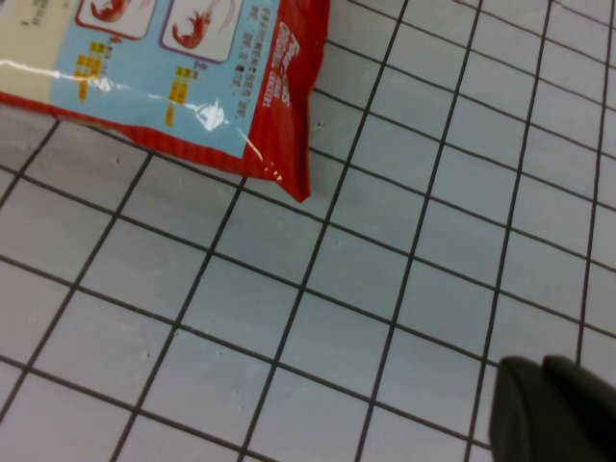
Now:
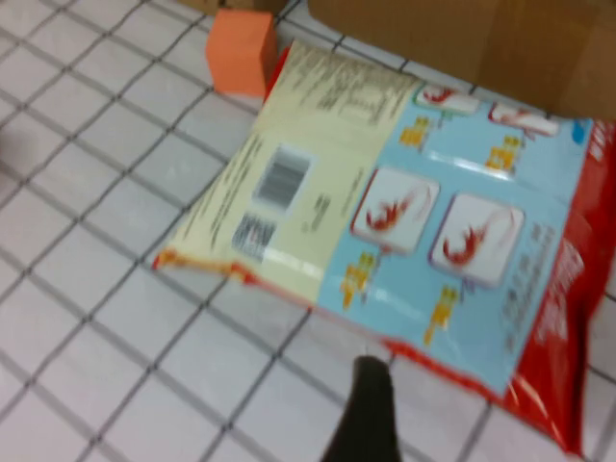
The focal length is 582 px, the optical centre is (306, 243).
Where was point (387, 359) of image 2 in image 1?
[140, 166]
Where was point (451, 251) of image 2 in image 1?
[181, 34]
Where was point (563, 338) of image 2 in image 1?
[287, 105]
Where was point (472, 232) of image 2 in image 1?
[197, 15]
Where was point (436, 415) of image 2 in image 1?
[192, 207]
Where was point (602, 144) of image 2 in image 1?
out of view
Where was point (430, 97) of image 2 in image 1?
out of view
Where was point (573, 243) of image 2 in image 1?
[287, 24]
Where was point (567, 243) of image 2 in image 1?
[282, 23]
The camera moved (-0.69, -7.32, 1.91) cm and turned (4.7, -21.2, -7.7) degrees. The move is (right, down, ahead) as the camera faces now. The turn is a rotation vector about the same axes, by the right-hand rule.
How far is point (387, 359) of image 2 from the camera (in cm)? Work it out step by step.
Match in image 1: (140, 166)
Lens distortion: small
Without the rotation = (140, 166) rotated by (-4.7, 21.2, 7.7) degrees = (368, 210)
Disparity in y = 210 - 359 = -149 px
Pixels from centre = 210 - 243 = -33 px
Depth = (focal length * move down - pixels from centre * move ahead) / disparity = (582 * (-7.32) - (-33) * 1.91) / (-149) = (-4260.24 - (-63.03)) / (-149) = -4197.21 / (-149) = 28.2 cm
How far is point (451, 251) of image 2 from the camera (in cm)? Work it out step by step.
Match in image 1: (181, 34)
Lens distortion: small
Without the rotation = (181, 34) rotated by (-4.7, 21.2, 7.7) degrees = (424, 87)
Disparity in y = 87 - 251 = -164 px
Pixels from centre = 87 - 243 = -156 px
Depth = (focal length * move down - pixels from centre * move ahead) / disparity = (582 * (-7.32) - (-156) * 1.91) / (-164) = (-4260.24 - (-297.96)) / (-164) = -3962.28 / (-164) = 24.2 cm
